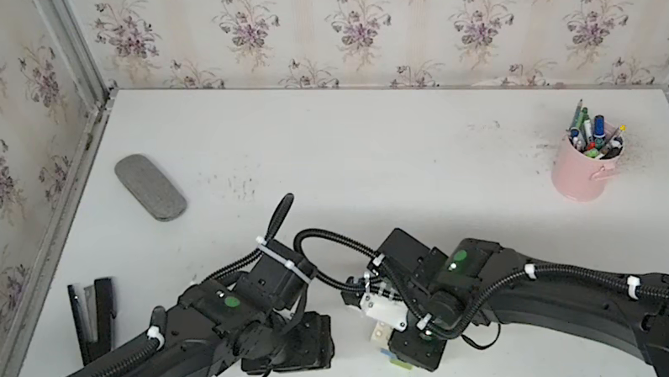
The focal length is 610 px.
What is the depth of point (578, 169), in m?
0.986
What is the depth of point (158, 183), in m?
1.041
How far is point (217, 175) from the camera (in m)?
1.081
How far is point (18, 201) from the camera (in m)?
0.990
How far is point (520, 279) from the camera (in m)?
0.580
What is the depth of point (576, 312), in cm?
52.8
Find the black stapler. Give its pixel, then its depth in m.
(92, 305), 0.903 m
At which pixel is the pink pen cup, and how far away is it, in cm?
(583, 162), 98.3 cm
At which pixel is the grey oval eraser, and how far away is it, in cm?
(137, 173), 105.0 cm
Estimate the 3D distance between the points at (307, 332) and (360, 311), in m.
0.074
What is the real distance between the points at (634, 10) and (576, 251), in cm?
48.1
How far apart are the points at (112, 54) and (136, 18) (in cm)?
10.3
